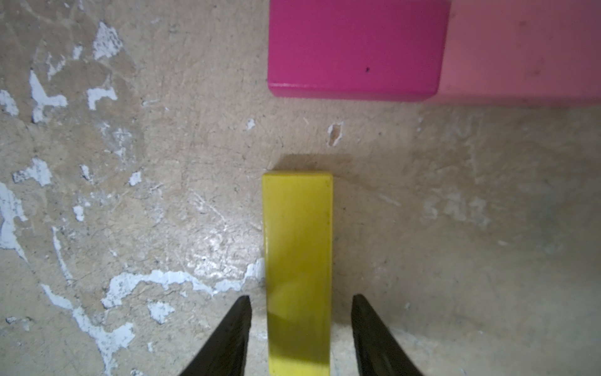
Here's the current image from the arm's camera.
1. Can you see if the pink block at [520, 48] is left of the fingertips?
no
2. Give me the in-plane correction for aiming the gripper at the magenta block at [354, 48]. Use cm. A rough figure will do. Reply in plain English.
Move the gripper 2 cm right and 10 cm up.
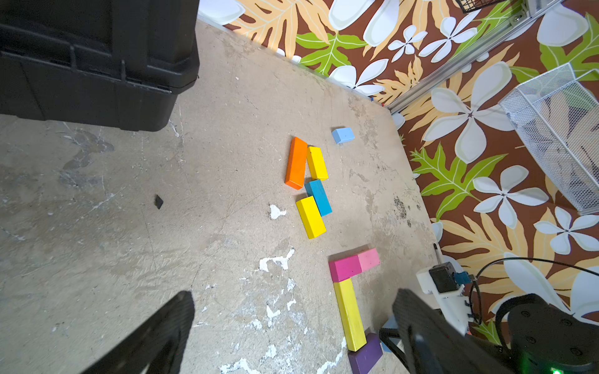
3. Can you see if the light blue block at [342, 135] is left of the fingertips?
no
